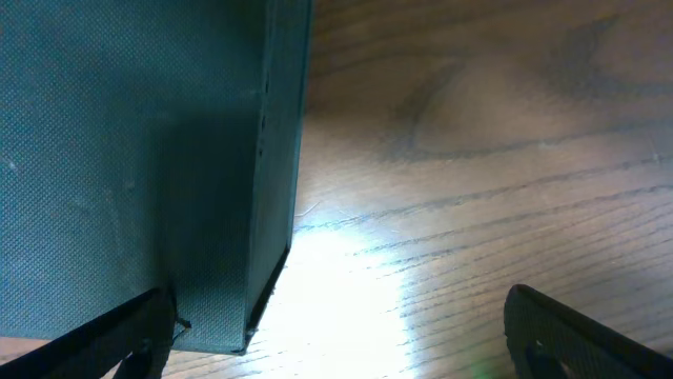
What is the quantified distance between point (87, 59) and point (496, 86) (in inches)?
6.79

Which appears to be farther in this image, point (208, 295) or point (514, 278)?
point (514, 278)

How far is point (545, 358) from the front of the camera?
75 millimetres

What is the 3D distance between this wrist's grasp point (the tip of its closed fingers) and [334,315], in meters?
0.108

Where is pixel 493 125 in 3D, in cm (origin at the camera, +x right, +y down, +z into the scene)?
(8.4, -3.3, 17.8)

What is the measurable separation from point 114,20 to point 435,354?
0.212 m

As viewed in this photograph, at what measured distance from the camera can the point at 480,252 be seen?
18.8cm

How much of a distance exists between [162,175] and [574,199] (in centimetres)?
19.9

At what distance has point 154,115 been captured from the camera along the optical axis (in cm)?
8.5

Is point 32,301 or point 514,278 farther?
point 514,278

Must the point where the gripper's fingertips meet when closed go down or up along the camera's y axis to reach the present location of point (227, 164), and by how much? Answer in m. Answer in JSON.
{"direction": "up", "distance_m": 0.041}

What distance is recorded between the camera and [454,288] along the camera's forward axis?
19.1 centimetres

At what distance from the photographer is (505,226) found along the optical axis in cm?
18.6

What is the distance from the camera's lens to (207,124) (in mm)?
86

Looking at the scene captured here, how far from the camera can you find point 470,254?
0.618ft

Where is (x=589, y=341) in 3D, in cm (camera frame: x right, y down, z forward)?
(4.7, 2.8, 6.2)

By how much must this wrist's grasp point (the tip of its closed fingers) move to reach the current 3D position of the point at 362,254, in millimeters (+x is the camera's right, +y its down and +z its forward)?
(16, 2, 95)

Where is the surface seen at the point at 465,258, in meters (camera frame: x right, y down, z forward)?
(0.073, 0.039, 0.189)

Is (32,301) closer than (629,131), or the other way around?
(32,301)

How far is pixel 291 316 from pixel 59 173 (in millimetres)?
142

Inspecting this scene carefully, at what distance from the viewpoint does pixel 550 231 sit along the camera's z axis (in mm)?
185

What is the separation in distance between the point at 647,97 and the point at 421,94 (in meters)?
0.116

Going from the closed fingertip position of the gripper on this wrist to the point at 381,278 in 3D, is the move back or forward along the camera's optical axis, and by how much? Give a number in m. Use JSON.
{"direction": "forward", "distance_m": 0.097}

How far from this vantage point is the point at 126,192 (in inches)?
3.47

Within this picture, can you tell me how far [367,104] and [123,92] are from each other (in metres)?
0.118
